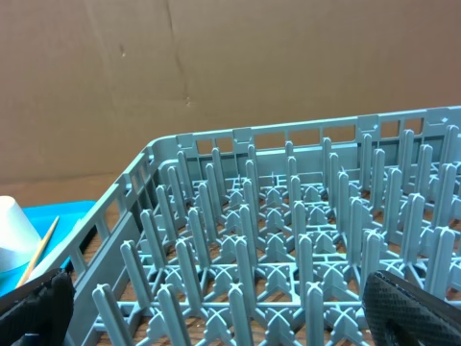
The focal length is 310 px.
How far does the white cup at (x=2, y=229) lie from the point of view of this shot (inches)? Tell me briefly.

Estimated at 16.0 inches.

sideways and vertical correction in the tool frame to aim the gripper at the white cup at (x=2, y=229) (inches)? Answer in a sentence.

It's 11.2 inches to the left and 6.5 inches down in the gripper's frame.

